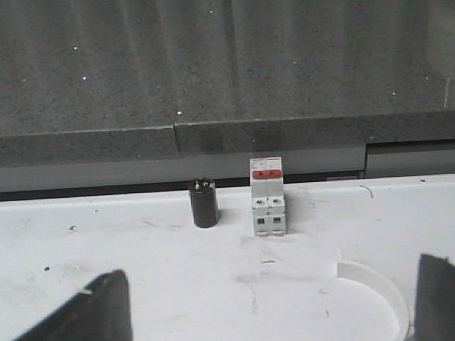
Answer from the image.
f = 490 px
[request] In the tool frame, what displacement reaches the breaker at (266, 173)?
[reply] left by 0.6 cm, then down by 11.5 cm, then forward by 38.7 cm
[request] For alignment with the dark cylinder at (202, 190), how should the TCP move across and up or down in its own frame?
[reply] left by 7.6 cm, then down by 13.9 cm
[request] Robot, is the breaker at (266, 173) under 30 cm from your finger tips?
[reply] no
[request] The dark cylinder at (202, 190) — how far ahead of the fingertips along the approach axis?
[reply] 39.5 cm
